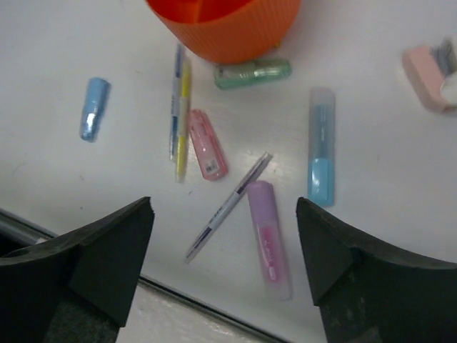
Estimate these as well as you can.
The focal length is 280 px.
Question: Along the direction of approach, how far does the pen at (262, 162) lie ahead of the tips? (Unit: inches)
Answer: 4.6 inches

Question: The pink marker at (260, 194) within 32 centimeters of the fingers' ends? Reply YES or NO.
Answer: YES

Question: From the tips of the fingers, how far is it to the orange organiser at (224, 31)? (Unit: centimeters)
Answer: 16.6 centimeters

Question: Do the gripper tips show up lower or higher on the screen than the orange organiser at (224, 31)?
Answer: Lower

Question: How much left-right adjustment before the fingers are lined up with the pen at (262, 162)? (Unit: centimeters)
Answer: Right 3.4 centimeters

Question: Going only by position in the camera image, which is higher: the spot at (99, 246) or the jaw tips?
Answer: The jaw tips

